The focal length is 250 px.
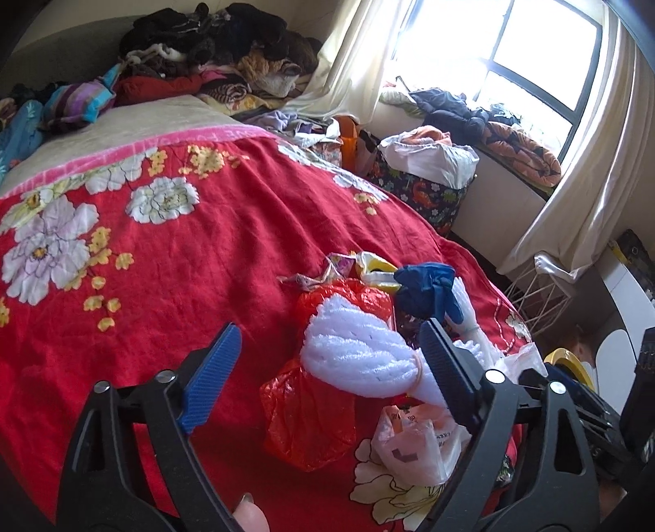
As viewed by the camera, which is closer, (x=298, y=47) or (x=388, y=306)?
(x=388, y=306)

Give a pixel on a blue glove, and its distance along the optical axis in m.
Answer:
(425, 290), 0.235 m

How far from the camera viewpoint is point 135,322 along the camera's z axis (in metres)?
0.151

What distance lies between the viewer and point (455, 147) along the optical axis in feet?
3.383

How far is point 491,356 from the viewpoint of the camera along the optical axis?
0.198 meters

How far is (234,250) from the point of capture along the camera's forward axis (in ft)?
0.814

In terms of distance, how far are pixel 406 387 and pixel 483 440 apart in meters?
0.090

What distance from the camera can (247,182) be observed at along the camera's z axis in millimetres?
356

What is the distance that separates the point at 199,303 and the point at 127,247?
120 mm

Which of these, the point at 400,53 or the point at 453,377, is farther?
the point at 400,53

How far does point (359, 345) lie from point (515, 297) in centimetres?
151.8

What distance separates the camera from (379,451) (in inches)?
5.05

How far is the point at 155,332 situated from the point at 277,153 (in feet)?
1.368

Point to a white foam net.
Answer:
[356, 356]

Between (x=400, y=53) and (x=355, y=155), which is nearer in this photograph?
(x=355, y=155)

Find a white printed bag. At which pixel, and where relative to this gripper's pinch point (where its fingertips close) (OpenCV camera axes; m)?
(413,445), offset (0.052, 0.075, -0.017)

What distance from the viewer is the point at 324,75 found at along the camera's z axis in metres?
1.337

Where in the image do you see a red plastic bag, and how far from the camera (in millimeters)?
(307, 417), 121 millimeters

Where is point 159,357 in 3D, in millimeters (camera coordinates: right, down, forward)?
(-119, 68, 140)

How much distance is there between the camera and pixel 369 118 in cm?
145.8

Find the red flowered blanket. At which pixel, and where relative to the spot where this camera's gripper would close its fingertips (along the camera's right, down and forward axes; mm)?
(171, 262), offset (-151, -33, 82)

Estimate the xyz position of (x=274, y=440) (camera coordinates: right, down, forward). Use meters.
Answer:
(-0.026, 0.089, 0.100)
